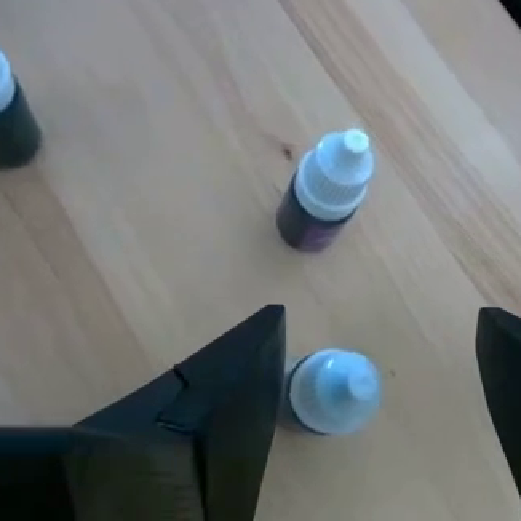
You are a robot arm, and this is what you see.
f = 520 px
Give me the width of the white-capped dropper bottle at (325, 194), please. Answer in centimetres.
1.7 cm
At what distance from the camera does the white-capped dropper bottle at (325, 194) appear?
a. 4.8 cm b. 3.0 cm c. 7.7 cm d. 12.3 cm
d
